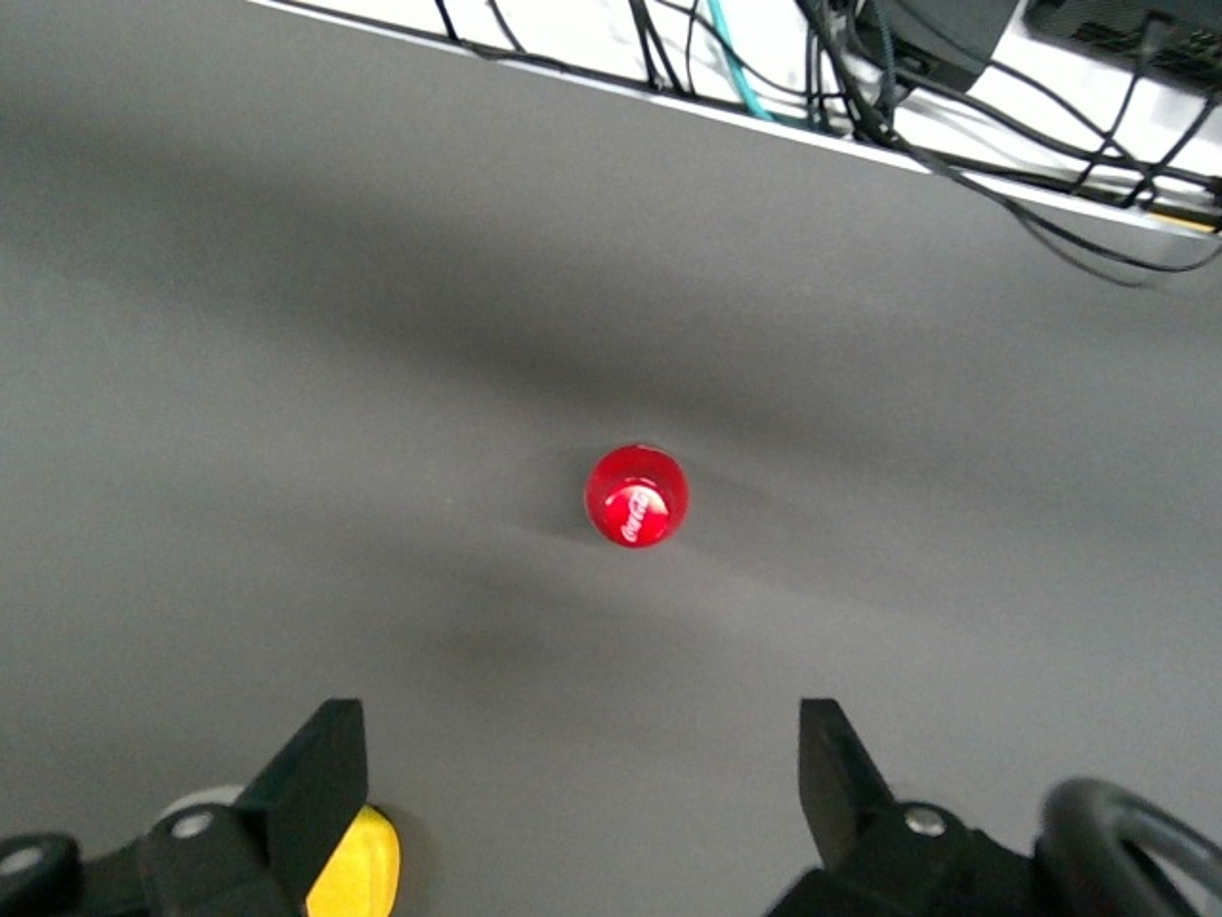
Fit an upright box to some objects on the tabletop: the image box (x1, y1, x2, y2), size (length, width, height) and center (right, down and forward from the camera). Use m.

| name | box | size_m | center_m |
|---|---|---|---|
| red bottle cap | [586, 445, 687, 548] | [0.040, 0.039, 0.184] | [0.013, 0.012, 0.381] |

